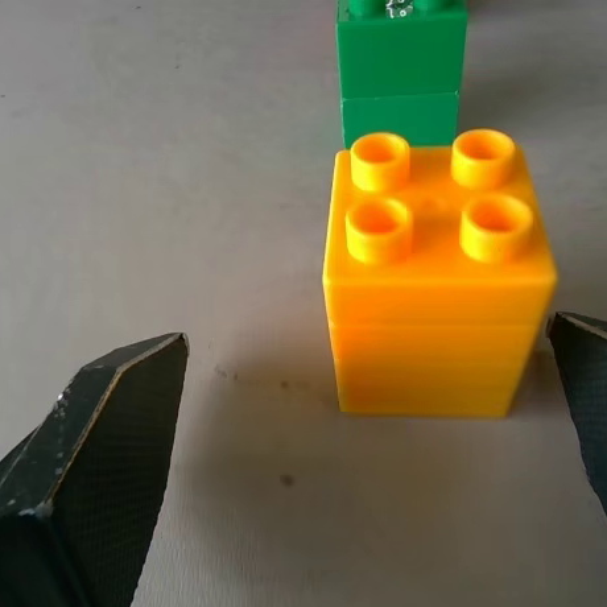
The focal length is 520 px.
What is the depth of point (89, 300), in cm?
12.5
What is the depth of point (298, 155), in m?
0.152
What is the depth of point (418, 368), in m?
0.088
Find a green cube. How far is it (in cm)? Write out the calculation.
Location: (399, 46)
Edge pixels: (338, 49), (463, 49)
Span in the image = 463 - 338 = 125 px
True span ~ 3.0 cm
Depth = focal length * true span / span in the image = 520 * 3.0 / 125 = 12.5 cm
